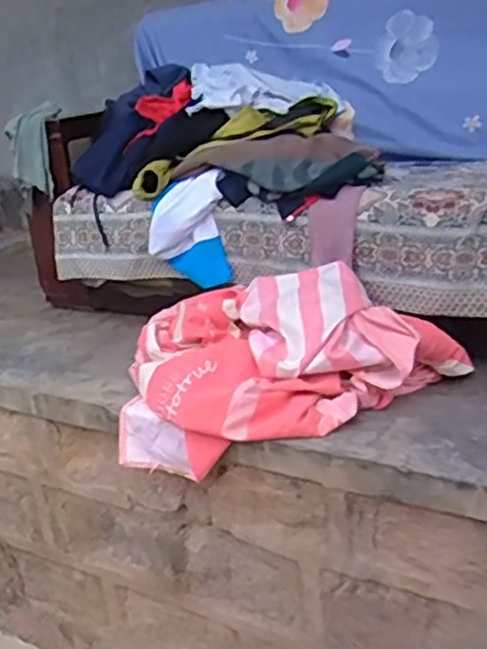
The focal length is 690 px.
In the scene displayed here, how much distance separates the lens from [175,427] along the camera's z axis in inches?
48.49

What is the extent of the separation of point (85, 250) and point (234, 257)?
428 millimetres

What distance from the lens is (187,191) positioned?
1549 millimetres

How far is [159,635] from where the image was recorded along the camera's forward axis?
60.24 inches

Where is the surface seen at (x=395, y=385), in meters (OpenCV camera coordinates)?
(0.258, 0.103, 1.216)

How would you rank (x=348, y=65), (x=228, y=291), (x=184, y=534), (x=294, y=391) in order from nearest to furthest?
(x=294, y=391), (x=184, y=534), (x=228, y=291), (x=348, y=65)

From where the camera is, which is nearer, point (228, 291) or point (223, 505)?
point (223, 505)

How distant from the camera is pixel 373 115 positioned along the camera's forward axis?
180.5 centimetres

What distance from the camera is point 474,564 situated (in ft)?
3.469

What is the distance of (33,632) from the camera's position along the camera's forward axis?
1.793 metres

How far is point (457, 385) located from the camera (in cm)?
128.0

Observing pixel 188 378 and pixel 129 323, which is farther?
pixel 129 323

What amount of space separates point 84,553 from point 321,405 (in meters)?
0.708

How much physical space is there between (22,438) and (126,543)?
32.5 cm

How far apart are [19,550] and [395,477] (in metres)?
1.058

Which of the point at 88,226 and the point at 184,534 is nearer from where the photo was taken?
the point at 184,534

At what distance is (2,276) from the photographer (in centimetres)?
233.9

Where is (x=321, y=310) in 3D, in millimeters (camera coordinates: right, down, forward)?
(139, -27, 1267)

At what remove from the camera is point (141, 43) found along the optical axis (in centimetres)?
221.0

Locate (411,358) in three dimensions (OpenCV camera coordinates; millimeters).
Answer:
(282, 57, 1203)

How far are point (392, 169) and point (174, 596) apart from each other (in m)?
1.089

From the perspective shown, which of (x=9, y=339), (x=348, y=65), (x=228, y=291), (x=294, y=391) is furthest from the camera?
(x=348, y=65)

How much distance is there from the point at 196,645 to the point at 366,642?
415 millimetres
